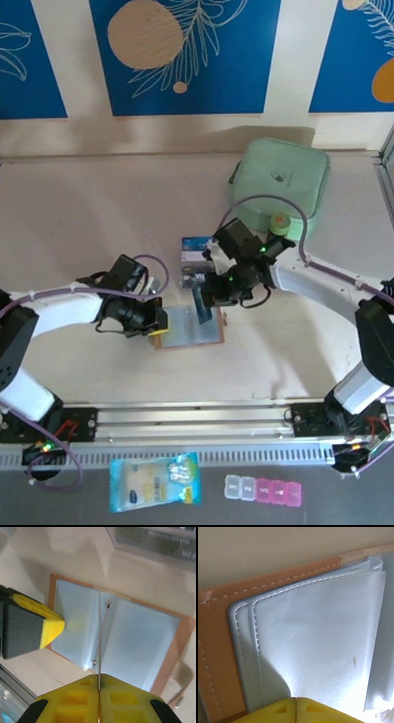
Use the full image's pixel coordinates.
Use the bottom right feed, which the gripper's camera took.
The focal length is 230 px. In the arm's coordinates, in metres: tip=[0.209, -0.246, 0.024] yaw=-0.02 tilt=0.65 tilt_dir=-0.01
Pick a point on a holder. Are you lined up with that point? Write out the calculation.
Holder: pixel (309, 637)
Spot straight below the gripper: (283, 696)
Offset right in the picture ≈ 0.006 m
Offset up in the picture ≈ 0.031 m
Picture right, in the arm's axes = (cos(yaw), sin(yaw)) = (cos(-0.02), sin(-0.02)) = (1.000, -0.020)
Picture up, in the arm's axes = (-sin(yaw), cos(yaw)) = (0.020, 1.000)
Move = offset right * picture right + offset up * picture up = 0.006 * (1.000, -0.020) + 0.031 * (0.020, 1.000) = (0.007, 0.031) m
Target = tip + move = (0.209, -0.246) + (0.007, 0.031) = (0.216, -0.215) m
Distance to move = sqrt(0.007^2 + 0.031^2) = 0.032 m
Lined up (within 0.02 m)? 0.032 >= 0.02, so no
